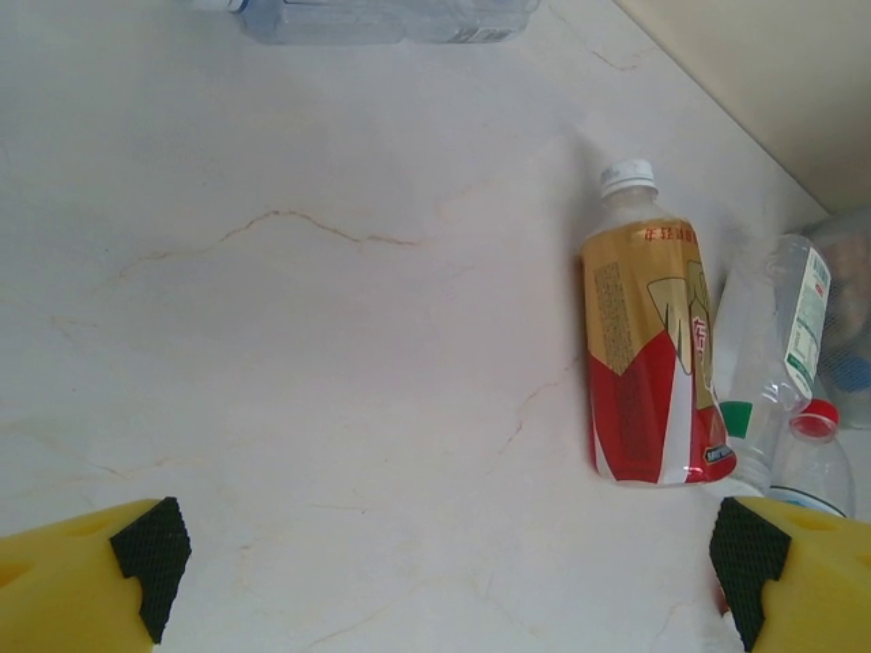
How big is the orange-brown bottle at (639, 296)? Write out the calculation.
Physical size: about 18.0 cm
Endpoints: (619, 163), (668, 483)
Size in pixels = sqrt((668 - 619)^2 + (483 - 163)^2) = 324 px
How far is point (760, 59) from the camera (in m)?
0.492
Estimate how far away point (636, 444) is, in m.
0.274
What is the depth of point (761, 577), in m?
0.080
